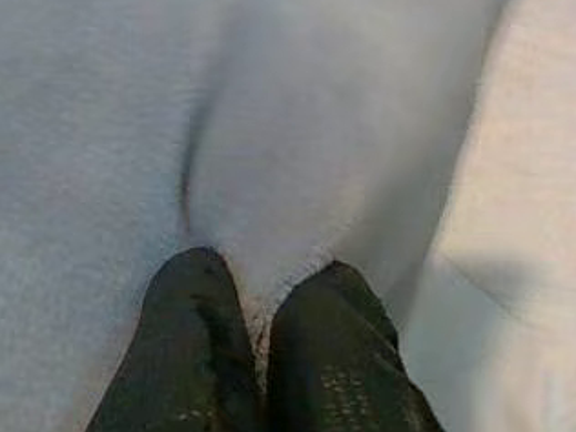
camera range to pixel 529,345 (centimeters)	38.1
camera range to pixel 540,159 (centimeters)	50.4
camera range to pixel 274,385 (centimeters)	7.6
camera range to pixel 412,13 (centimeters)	14.8
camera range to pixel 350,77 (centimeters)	12.4
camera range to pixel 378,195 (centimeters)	11.0
